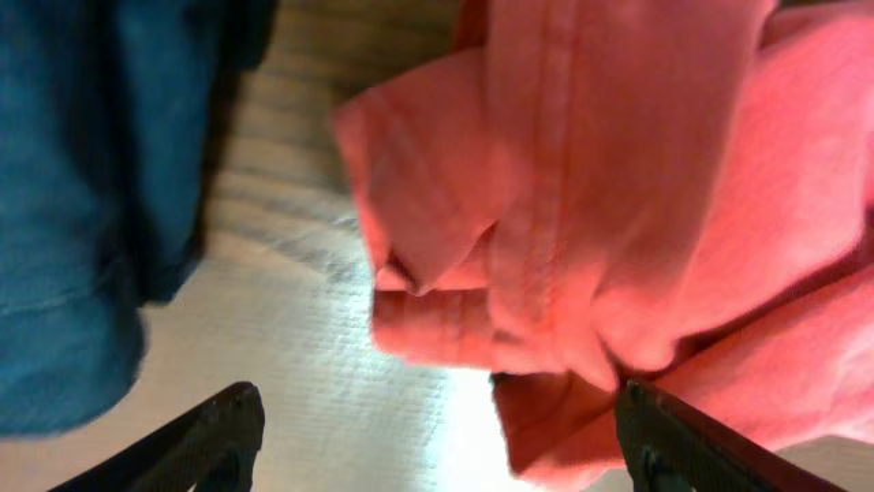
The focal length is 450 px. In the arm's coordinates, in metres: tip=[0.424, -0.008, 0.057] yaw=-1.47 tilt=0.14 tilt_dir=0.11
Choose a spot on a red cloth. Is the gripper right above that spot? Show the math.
Red cloth: pixel (611, 170)
Where the gripper would land: (438, 315)
Gap right in the image ~ 0.039 m
Gap up in the image ~ 0.047 m
Image right, in the arm's axes = (cos(yaw), sin(yaw)) = (cos(-1.47), sin(-1.47)) = (0.101, -0.995)
Image up, in the arm's axes = (-sin(yaw), cos(yaw)) = (0.995, 0.101)
Move = gap right * image right + gap up * image up = 0.039 * (0.101, -0.995) + 0.047 * (0.995, 0.101) = (0.051, -0.034) m
Target = tip + move = (0.424, -0.008) + (0.051, -0.034) = (0.475, -0.042) m
Distance to move = sqrt(0.051**2 + (-0.034)**2) = 0.061 m
Lined up (within 0.02 m)? 0.061 >= 0.02, so no
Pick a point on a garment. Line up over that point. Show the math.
Garment: pixel (111, 62)
Where the gripper would land: (438, 315)
Gap right in the image ~ -0.069 m
Gap up in the image ~ 0.070 m
Image right, in the arm's axes = (cos(yaw), sin(yaw)) = (cos(-1.47), sin(-1.47)) = (0.101, -0.995)
Image up, in the arm's axes = (-sin(yaw), cos(yaw)) = (0.995, 0.101)
Move = gap right * image right + gap up * image up = -0.069 * (0.101, -0.995) + 0.070 * (0.995, 0.101) = (0.063, 0.076) m
Target = tip + move = (0.424, -0.008) + (0.063, 0.076) = (0.487, 0.068) m
Distance to move = sqrt(0.063**2 + 0.076**2) = 0.099 m
Lined up already (within 0.02 m)? 0.099 >= 0.02, so no
